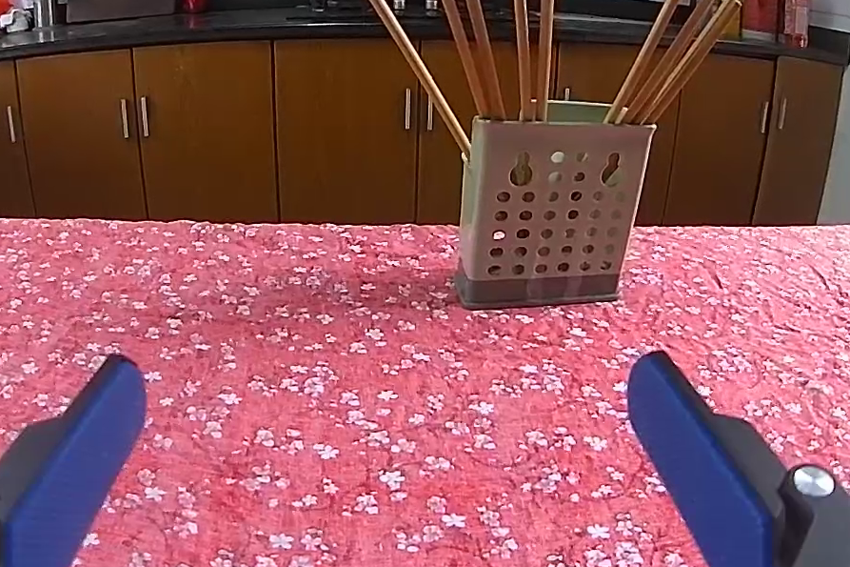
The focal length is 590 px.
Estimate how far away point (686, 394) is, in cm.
9.1
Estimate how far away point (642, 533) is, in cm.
22.1
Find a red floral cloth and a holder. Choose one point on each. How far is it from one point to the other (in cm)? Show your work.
Red floral cloth: pixel (388, 551), depth: about 22.1 cm
Holder: pixel (552, 193), depth: about 39.4 cm
Difference in the image plane: about 19.2 cm
Depth difference = 39.4 - 22.1 = 17.3 cm
Total distance = sqrt(difference in the image plane^2 + depth difference^2) = sqrt(19.2^2 + 17.3^2) = 25.8 cm
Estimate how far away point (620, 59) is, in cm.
150.4
